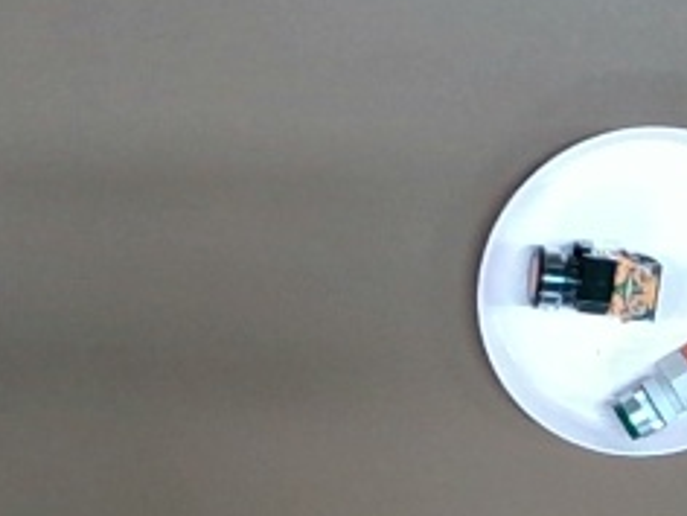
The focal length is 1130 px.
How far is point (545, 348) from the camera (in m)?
0.634
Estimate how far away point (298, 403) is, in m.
0.650
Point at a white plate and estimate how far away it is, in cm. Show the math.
Location: (676, 196)
Edges: (646, 129), (646, 453)
Apparent size = 453 - 129 = 324 px
Real size ≈ 17.9 cm
Depth = focal length × real size / apparent size = 1130 × 17.9 / 324 = 62.4 cm
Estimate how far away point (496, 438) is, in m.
0.654
